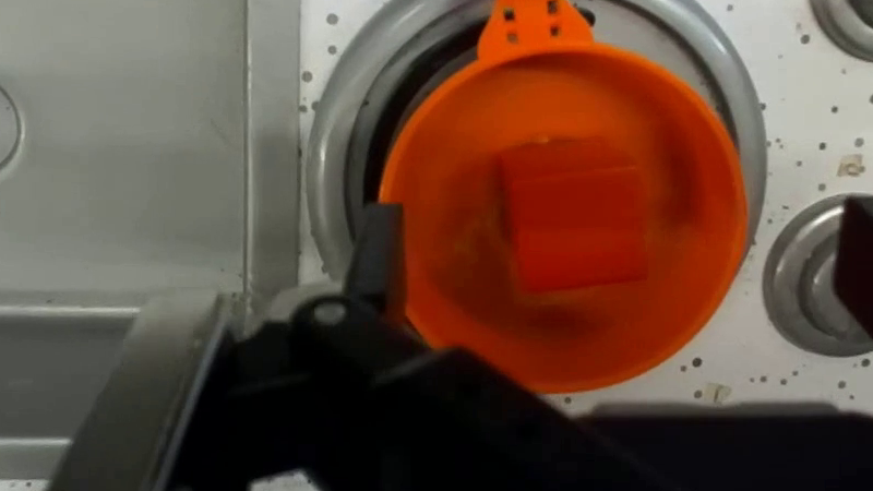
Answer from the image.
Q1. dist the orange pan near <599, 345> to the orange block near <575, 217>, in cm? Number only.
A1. 3.9

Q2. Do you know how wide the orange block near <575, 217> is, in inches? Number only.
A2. 1.3

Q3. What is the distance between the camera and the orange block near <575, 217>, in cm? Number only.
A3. 19.0

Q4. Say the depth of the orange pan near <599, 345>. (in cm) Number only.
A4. 20.6

